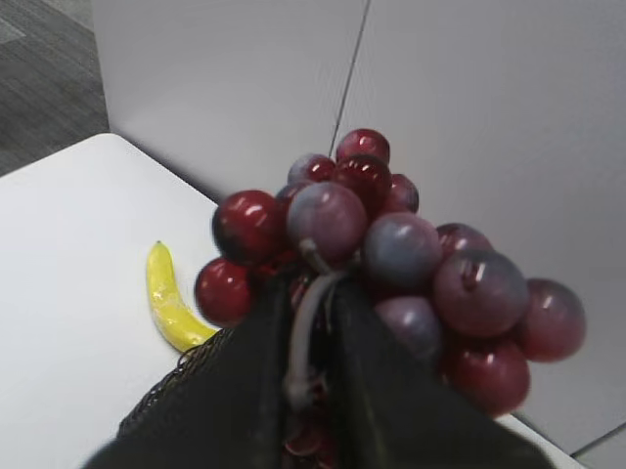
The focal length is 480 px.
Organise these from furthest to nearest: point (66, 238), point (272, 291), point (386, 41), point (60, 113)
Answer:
point (60, 113), point (66, 238), point (386, 41), point (272, 291)

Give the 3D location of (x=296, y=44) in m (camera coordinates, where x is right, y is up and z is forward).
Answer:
(-0.019, 0.182, 0.507)

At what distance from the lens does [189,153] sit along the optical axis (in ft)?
2.455

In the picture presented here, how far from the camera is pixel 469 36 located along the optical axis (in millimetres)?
394

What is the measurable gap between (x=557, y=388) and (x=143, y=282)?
0.488m

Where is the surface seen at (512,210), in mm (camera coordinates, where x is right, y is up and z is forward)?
(184, 6, 450)

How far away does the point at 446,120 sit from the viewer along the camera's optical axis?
44.4 cm

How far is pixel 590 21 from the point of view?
33.9cm

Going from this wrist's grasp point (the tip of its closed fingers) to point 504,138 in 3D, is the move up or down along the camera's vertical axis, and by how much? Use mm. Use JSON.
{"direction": "up", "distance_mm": 94}

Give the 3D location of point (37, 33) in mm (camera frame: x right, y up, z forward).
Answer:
(-1240, 819, 2162)

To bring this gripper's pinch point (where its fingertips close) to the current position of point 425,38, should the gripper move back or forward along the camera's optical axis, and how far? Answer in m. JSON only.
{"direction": "forward", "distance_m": 0.296}

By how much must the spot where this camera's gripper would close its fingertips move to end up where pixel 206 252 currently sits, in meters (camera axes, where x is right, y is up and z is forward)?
(-0.141, -0.022, 0.509)

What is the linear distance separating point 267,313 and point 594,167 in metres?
0.373

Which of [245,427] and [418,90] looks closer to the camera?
[245,427]

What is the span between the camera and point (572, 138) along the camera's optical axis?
384mm

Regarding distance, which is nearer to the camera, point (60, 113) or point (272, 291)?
point (272, 291)

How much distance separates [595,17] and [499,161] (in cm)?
13.5

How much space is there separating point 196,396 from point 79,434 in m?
0.473

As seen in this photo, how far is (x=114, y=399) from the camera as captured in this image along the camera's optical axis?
48.6cm

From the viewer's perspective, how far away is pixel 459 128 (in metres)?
0.440

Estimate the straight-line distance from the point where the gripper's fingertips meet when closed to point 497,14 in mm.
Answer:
342

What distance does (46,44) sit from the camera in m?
2.103

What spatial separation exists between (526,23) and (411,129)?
139 millimetres

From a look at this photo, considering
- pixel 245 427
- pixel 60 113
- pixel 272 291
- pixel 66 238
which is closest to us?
pixel 245 427

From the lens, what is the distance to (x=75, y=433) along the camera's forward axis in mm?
458

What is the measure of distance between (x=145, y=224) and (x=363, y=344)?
61.8cm

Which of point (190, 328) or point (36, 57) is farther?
point (36, 57)
